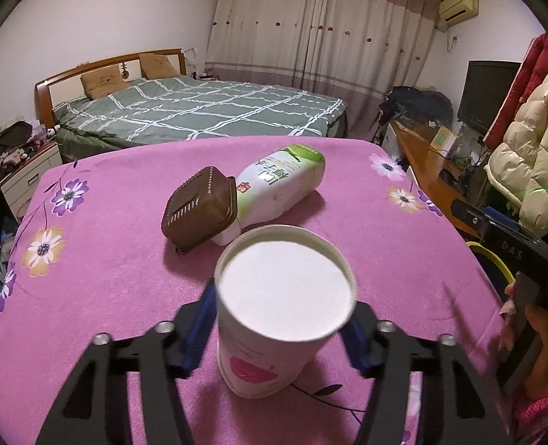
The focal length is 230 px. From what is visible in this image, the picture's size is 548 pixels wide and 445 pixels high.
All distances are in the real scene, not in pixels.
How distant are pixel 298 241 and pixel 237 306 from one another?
40mm

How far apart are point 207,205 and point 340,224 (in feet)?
0.467

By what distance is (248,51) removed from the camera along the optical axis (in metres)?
2.431

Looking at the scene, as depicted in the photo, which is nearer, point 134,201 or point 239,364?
point 239,364

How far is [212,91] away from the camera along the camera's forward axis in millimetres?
1628

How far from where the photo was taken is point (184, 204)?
167 millimetres

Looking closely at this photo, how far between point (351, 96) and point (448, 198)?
7.259ft

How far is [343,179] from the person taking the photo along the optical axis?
12.08 inches

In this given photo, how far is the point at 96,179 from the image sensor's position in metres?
0.229

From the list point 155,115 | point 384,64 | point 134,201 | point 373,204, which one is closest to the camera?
point 134,201

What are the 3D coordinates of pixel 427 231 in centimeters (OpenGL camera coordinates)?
(20.5, -1.0, -25.1)

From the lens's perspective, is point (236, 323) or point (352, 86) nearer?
point (236, 323)

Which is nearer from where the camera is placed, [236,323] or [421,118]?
[236,323]

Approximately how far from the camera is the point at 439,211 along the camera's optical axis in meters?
0.291

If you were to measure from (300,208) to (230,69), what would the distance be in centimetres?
329.7

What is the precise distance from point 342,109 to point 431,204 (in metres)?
1.665

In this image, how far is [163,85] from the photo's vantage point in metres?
1.681

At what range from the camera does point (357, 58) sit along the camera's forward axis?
2088mm

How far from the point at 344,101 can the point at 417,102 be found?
107.7cm

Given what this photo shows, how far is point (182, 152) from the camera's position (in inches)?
11.30

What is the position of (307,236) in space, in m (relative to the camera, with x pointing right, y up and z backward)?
(0.014, -0.006, -0.097)

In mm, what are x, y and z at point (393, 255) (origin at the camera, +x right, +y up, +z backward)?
(124, -34, -211)

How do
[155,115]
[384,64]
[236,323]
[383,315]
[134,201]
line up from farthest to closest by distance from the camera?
1. [384,64]
2. [155,115]
3. [134,201]
4. [383,315]
5. [236,323]
